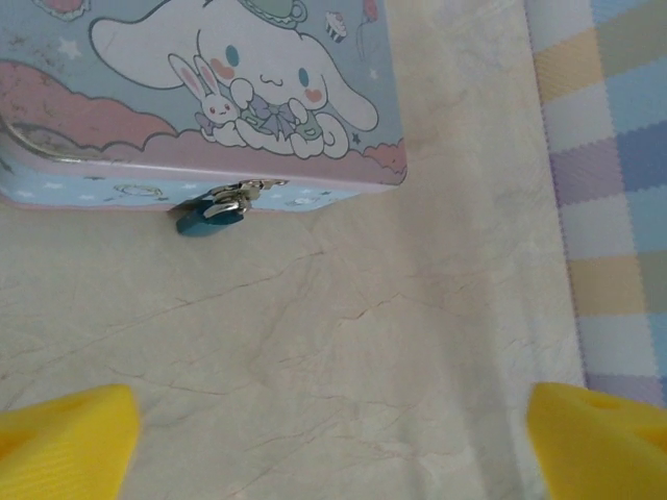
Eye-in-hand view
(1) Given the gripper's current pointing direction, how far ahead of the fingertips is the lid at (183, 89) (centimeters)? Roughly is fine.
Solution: 8
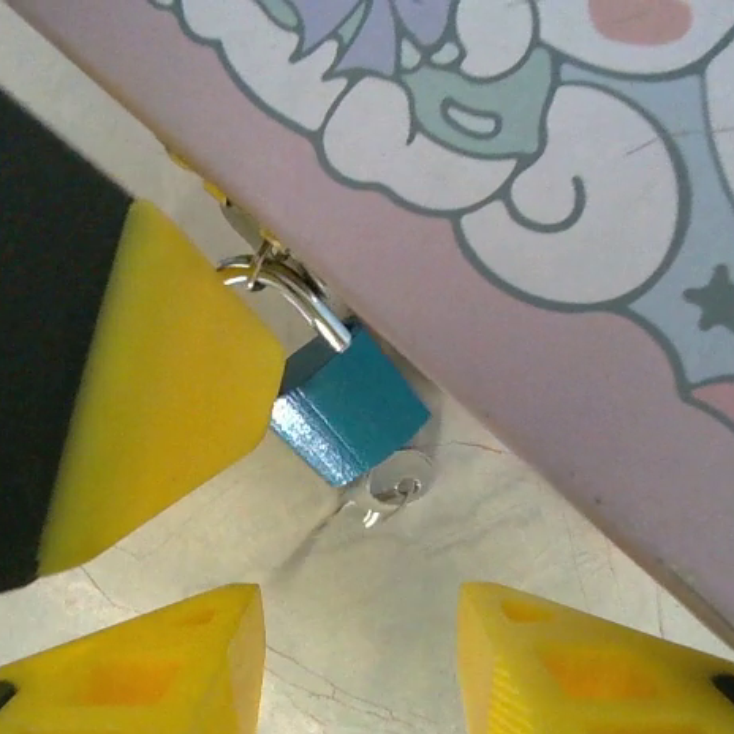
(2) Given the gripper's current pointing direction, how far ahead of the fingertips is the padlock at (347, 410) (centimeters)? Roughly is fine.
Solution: 3
